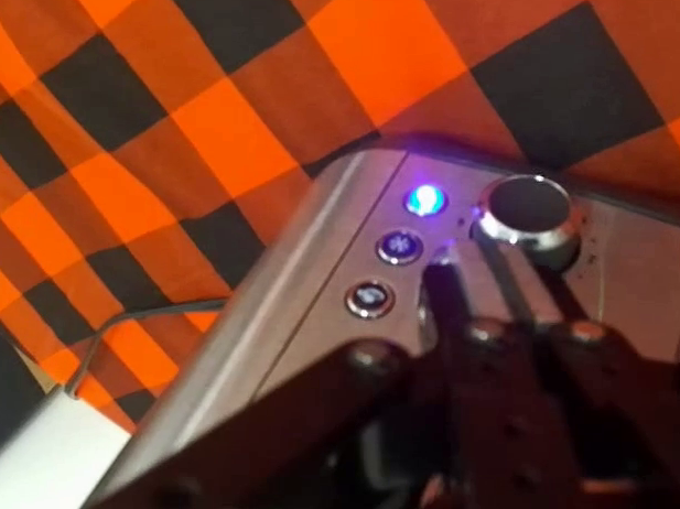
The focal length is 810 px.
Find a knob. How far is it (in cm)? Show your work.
Location: (530, 218)
Opposite edges: (481, 194), (578, 236)
Size in pixels = sqrt((578 - 481)**2 + (236 - 194)**2) = 106 px
Actual size ~ 2.6 cm
Depth = focal length * actual size / size in pixels = 810 * 2.6 / 106 = 19.9 cm
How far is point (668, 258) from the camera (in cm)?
20.8
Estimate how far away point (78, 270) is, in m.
0.41
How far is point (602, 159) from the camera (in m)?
0.24
